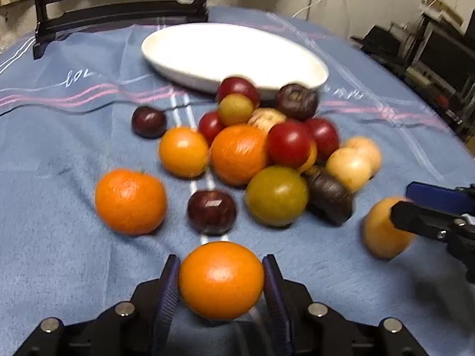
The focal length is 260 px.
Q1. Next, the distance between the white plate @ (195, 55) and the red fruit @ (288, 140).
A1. Approximately 25.9 cm.

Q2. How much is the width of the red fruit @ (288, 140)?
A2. Approximately 2.9 cm.

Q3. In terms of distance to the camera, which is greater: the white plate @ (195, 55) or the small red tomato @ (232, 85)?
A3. The white plate.

